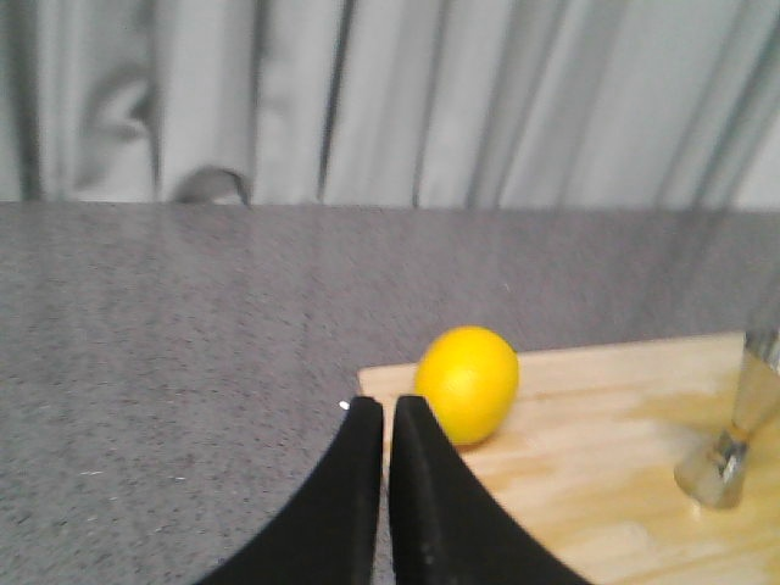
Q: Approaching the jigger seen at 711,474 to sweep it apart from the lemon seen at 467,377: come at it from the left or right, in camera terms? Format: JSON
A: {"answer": "left"}
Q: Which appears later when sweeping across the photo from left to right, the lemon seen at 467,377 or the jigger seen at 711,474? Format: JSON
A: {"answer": "the jigger"}
